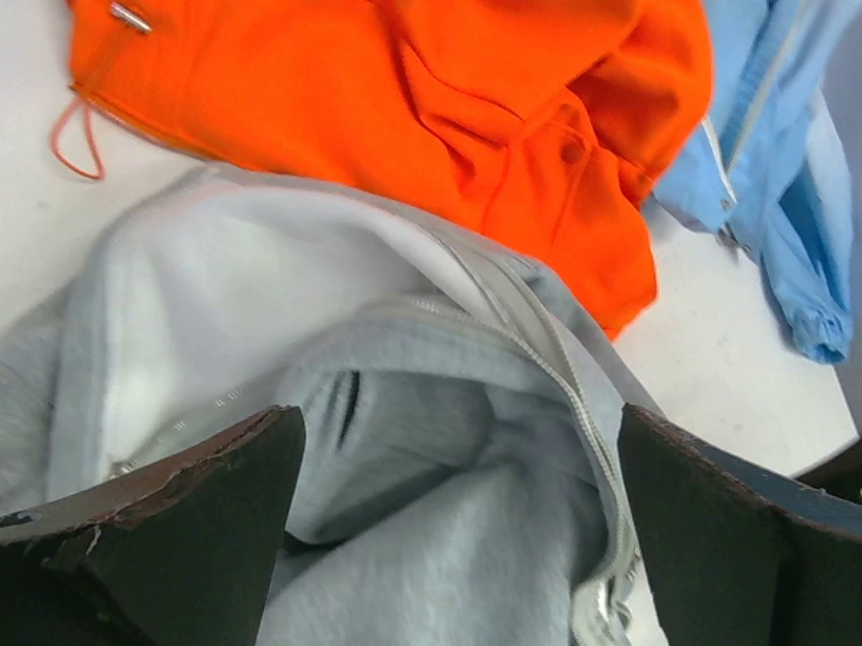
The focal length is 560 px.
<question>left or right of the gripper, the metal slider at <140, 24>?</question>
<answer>left</answer>
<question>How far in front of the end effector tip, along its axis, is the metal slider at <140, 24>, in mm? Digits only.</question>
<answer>315</answer>
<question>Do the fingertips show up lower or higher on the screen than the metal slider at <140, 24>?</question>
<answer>lower</answer>
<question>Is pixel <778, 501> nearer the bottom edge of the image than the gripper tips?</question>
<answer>yes</answer>
